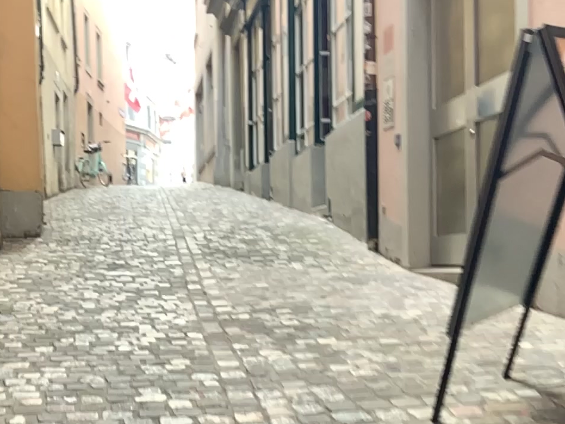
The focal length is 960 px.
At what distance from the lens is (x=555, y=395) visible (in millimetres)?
3186

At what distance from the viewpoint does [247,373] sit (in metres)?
3.53

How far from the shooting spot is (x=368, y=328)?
440 centimetres

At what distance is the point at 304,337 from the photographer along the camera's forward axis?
13.7 ft

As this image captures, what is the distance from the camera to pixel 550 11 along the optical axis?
15.4 feet

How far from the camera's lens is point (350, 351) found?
393cm

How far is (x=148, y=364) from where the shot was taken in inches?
144

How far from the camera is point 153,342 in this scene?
13.3ft

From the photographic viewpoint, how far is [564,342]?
13.0 ft
